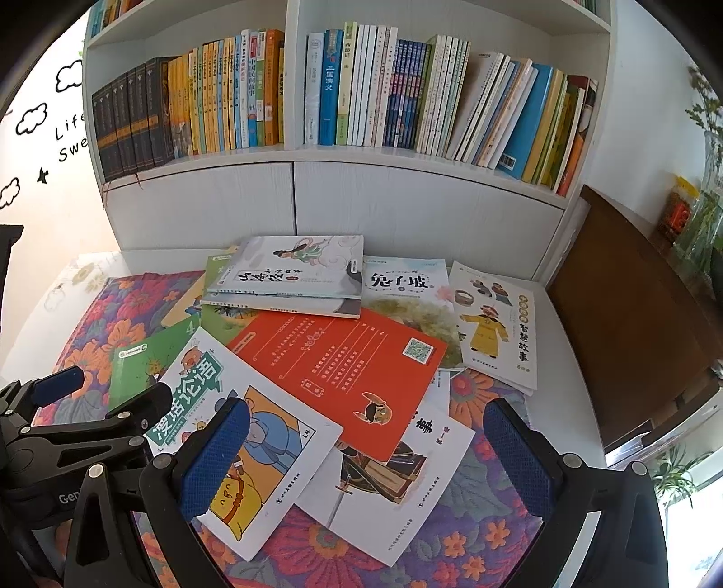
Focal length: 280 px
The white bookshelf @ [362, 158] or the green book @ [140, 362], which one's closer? green book
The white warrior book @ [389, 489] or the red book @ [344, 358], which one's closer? white warrior book
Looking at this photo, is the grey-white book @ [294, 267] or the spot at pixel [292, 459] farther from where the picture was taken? grey-white book @ [294, 267]
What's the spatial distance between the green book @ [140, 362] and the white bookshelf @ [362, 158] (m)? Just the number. 0.442
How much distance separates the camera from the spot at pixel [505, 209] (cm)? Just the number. 41.3
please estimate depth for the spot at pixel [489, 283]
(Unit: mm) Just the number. 460
